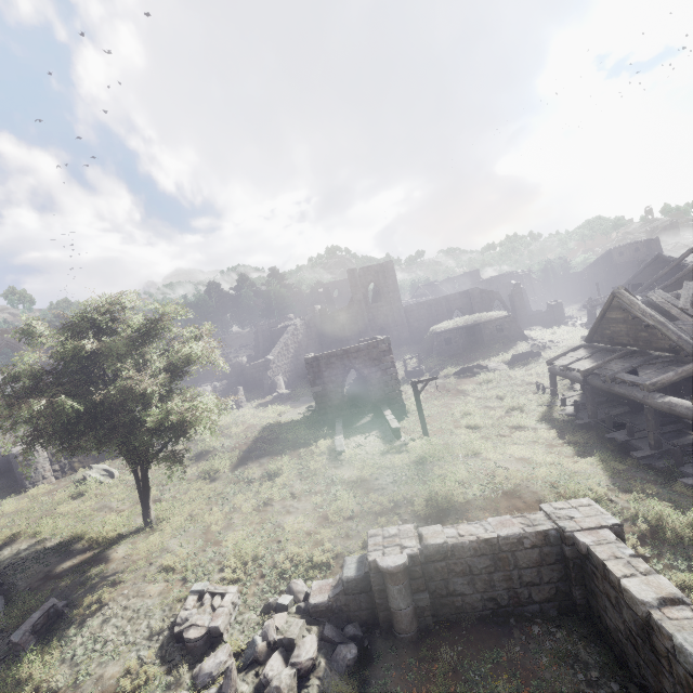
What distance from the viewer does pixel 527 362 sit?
99.6 feet

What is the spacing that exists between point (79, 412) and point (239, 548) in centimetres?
731

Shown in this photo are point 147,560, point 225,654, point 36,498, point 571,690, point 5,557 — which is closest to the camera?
point 571,690

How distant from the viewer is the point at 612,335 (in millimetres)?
19203

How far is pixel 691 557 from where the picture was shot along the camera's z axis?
9.30m

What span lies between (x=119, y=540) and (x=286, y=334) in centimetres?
2754

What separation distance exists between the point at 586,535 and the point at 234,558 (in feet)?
35.3

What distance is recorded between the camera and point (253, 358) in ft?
170

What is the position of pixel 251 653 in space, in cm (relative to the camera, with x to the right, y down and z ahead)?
(-223, 724, 817)

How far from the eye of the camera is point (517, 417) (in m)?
20.0

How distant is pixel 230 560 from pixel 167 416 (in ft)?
17.9

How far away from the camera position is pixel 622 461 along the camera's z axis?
47.6 ft

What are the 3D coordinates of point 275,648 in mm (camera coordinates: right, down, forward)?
(-1682, 7153, 8219)

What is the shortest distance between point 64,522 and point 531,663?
18.9m

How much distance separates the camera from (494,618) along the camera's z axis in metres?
8.60

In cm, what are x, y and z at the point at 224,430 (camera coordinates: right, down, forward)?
(-850, 586, 2419)

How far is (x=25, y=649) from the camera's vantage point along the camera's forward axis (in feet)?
30.8

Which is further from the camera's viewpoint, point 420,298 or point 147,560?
point 420,298

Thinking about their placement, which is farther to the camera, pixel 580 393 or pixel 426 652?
pixel 580 393

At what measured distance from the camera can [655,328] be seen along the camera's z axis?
15.7m

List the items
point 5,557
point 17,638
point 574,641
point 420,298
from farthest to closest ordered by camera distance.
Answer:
point 420,298
point 5,557
point 17,638
point 574,641

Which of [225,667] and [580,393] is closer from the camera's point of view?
[225,667]

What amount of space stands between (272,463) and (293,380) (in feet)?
71.3
